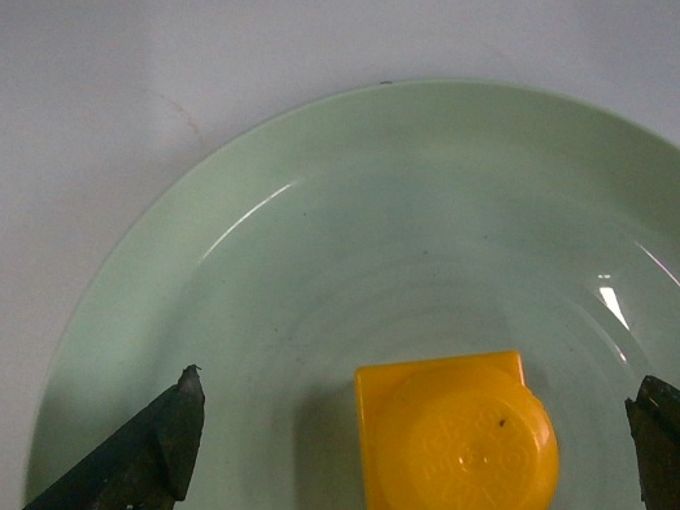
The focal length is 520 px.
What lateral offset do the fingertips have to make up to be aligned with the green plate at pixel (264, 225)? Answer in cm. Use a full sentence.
In the left-right direction, the green plate at pixel (264, 225) is displaced from the claw by 3.5cm left.
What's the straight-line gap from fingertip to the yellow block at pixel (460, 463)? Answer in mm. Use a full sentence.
Distance from the claw tips to the yellow block at pixel (460, 463) is estimated at 22mm.
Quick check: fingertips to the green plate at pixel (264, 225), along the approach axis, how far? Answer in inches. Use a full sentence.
In the gripper's forward direction, the gap from the tips to the green plate at pixel (264, 225) measures 1.9in.
